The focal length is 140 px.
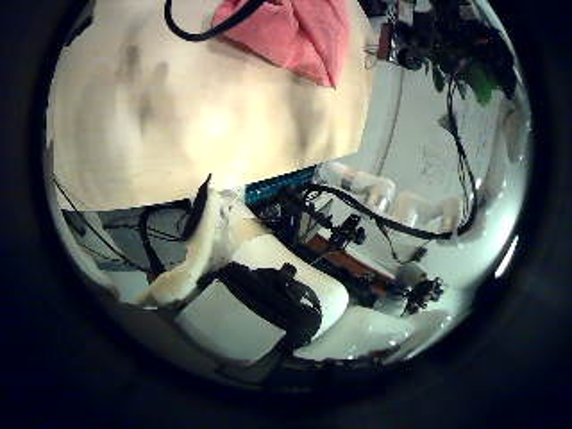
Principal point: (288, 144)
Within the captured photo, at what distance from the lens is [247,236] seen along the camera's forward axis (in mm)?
173

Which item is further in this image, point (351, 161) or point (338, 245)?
point (351, 161)

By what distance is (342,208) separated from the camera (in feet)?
4.55

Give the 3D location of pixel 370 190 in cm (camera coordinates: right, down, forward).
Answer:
(28.5, 15.7, 40.7)

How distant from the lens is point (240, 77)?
20.4cm

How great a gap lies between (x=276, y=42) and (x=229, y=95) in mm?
110

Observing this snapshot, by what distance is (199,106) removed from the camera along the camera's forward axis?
0.572 feet

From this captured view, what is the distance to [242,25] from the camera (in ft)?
0.39

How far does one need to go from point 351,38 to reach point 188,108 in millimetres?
585

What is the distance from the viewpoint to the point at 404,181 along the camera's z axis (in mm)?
931

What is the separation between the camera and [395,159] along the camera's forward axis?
98.5 cm

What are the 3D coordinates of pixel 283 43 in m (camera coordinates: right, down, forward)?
(-0.007, -0.153, 0.175)

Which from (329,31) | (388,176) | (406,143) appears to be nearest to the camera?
(329,31)

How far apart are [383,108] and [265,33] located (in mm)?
1256

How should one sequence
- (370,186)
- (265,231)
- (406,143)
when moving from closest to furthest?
(265,231), (370,186), (406,143)

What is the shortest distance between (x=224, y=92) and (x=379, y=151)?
4.292ft

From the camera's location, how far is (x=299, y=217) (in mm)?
602

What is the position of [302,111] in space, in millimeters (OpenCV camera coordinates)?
(38, -85, 340)

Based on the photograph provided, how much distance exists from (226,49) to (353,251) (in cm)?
198.0

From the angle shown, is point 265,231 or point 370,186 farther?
point 370,186

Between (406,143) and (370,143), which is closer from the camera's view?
(406,143)

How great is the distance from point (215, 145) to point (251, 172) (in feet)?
0.34

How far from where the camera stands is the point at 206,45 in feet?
0.49
